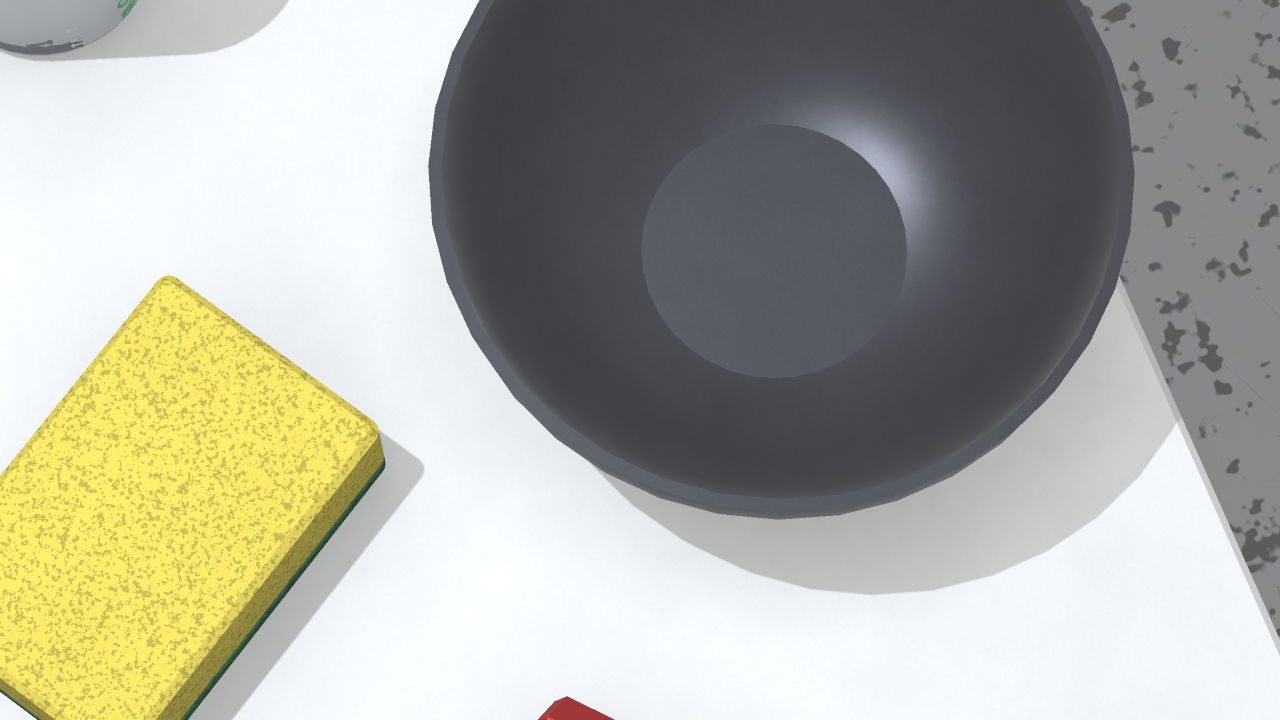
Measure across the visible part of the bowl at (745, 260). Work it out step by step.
True size ~ 15.3 cm
Opposite edges: (441, 260), (1122, 260)
Apparent size = 1122 - 441 = 681 px
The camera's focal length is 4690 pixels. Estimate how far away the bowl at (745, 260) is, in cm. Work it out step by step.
Depth = focal length * true size / apparent size = 4690 * 15.3 / 681 = 105.4 cm
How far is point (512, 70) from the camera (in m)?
1.098
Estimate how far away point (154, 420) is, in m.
1.081
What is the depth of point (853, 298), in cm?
111.8
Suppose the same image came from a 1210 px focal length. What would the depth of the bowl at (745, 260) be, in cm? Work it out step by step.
Depth = focal length * true size / apparent size = 1210 * 15.3 / 681 = 27.2 cm
